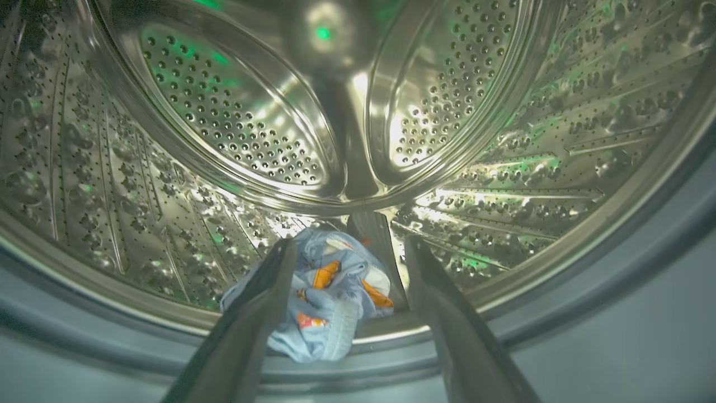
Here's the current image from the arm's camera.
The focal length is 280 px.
By my estimate, the spot at pixel (127, 354) is 139 millimetres from the camera.
In camera coordinates, the spot at pixel (159, 323) has a depth of 156 millimetres.
Out of the spot at pixel (423, 380) and the spot at pixel (91, 337), closest to the camera is the spot at pixel (91, 337).
The depth of the spot at pixel (60, 282) is 127 millimetres.
Measured from the camera, the closer of the spot at pixel (86, 371) and the spot at pixel (127, 317) is the spot at pixel (86, 371).
The spot at pixel (91, 337) lies at a distance from the spot at pixel (423, 380) of about 180 millimetres.
